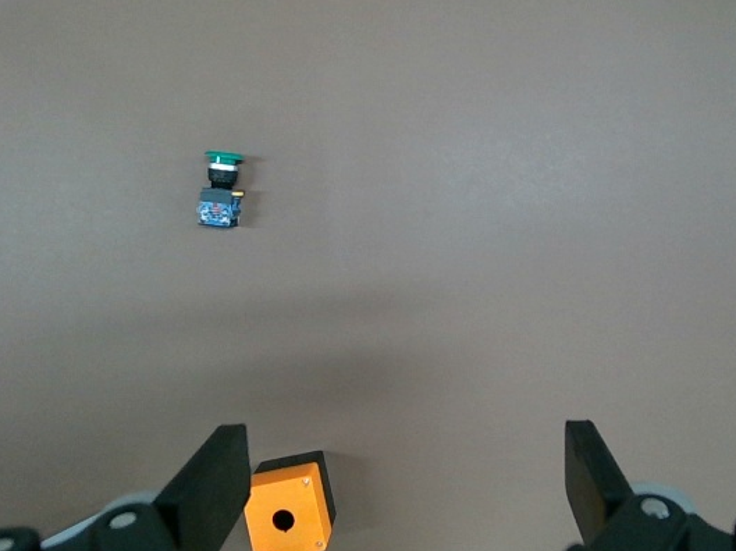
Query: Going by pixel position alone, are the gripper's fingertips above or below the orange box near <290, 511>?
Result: above
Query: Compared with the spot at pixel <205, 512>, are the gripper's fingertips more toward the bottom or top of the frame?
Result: top
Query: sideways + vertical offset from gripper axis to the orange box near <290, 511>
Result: 5 in to the left / 10 in down
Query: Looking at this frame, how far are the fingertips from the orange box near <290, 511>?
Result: roughly 18 in
